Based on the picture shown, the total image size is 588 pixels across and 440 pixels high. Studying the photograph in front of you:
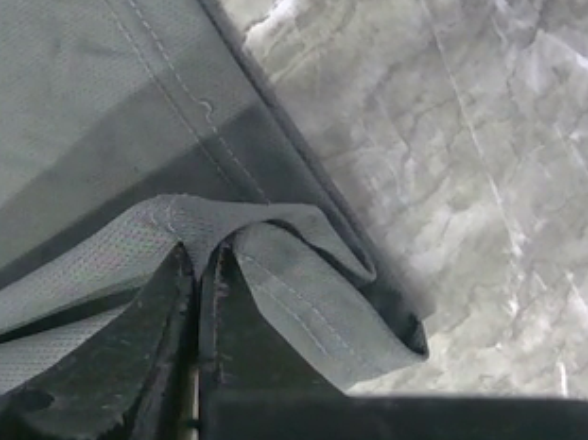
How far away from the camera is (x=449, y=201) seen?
0.659ft

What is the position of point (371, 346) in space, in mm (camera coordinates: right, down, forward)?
(22, 36, 218)

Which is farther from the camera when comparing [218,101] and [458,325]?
[458,325]

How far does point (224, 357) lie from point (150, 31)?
0.12m

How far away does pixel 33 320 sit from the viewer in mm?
227

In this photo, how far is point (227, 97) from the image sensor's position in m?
0.19

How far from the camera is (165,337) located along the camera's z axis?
97mm

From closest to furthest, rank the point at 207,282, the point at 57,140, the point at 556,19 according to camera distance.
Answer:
the point at 207,282 < the point at 556,19 < the point at 57,140

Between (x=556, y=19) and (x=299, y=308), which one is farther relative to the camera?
(x=299, y=308)

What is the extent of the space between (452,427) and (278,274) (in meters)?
0.17

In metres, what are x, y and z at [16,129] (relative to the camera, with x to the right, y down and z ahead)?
(-0.078, -0.025, 0.201)

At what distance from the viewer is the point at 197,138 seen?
0.20 meters

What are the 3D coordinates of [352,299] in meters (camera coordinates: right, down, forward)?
(0.016, 0.022, 0.211)

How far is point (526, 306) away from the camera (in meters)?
0.21

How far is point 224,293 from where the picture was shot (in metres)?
0.12

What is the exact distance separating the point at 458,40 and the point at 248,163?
0.06 metres

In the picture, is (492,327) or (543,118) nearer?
(543,118)

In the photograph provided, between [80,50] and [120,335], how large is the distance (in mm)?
116

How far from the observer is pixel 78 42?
0.619 feet

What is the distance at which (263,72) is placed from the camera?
18.9cm

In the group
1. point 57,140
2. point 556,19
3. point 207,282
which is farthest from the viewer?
point 57,140

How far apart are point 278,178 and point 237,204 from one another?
13 mm
